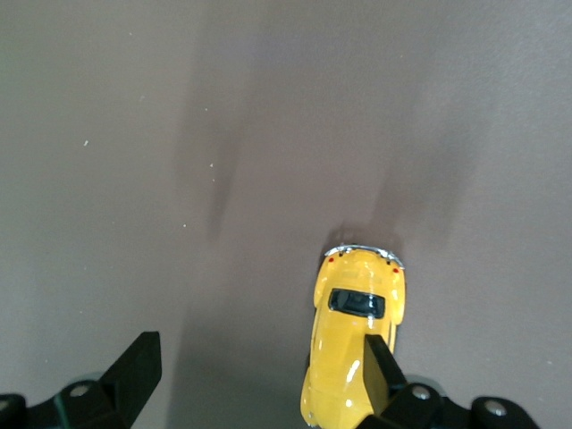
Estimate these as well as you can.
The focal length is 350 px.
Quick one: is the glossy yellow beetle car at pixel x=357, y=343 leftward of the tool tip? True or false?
False

